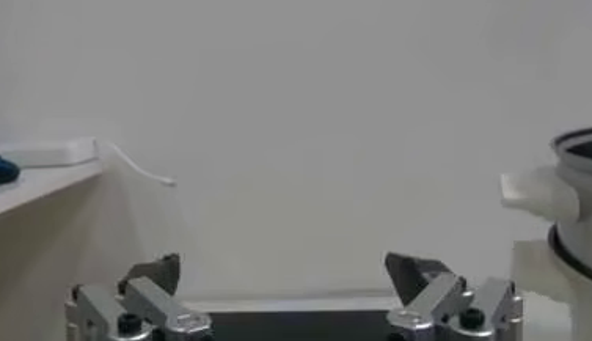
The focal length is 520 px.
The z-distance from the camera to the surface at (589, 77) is 64 cm.
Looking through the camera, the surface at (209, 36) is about 67 cm away.
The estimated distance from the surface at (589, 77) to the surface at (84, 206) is 68 cm.
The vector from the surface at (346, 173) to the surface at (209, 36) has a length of 25 cm.
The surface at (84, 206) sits 72 cm from the camera.
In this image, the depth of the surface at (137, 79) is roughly 69 cm.
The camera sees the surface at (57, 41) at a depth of 69 cm.
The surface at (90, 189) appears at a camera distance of 72 cm.
